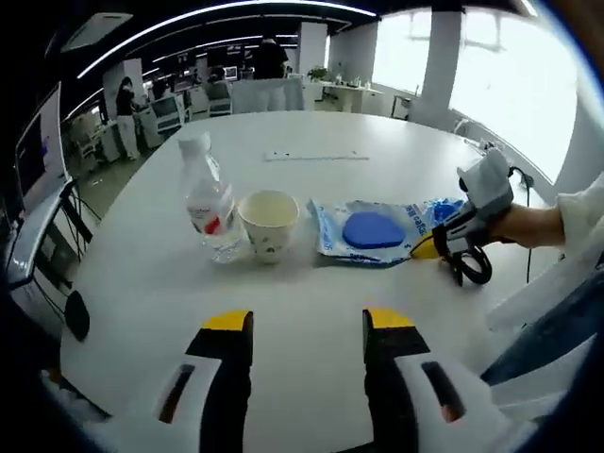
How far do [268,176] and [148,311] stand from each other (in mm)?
358

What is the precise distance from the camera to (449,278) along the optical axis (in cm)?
25.6

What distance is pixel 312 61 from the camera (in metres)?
3.817

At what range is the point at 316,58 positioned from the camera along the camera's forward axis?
3.763 metres

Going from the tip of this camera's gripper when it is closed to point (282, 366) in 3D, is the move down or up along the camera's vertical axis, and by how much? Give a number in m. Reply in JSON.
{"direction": "down", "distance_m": 0.102}

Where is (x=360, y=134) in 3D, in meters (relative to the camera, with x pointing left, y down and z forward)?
(-0.199, -0.347, 0.692)

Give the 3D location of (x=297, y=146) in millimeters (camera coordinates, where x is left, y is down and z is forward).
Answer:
(31, -232, 560)

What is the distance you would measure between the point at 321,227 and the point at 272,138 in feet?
1.479

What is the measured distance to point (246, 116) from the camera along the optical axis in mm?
836

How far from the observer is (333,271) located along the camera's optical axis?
266 millimetres

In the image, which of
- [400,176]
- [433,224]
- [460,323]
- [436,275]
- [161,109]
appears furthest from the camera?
[161,109]

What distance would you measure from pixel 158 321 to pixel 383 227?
372 millimetres

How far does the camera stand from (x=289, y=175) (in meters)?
0.440

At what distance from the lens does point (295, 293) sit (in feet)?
0.787

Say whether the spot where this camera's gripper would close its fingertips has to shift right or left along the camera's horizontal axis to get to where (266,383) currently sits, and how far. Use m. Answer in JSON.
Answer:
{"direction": "left", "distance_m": 0.041}

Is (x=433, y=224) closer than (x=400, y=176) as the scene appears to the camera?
Yes

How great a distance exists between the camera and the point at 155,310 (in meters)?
0.193

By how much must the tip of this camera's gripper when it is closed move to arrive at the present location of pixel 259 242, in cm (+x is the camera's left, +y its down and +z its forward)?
(5.6, -3.0, 10.8)

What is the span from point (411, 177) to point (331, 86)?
3.121m

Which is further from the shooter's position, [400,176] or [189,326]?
[400,176]

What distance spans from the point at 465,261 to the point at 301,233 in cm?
31.1

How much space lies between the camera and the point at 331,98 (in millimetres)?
3893

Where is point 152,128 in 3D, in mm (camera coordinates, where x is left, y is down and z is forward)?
(2446, -1505, 2126)

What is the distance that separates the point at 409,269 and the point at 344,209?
14.8cm

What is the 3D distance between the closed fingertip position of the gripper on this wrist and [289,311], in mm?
113

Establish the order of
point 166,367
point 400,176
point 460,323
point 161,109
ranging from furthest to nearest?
point 161,109, point 400,176, point 460,323, point 166,367
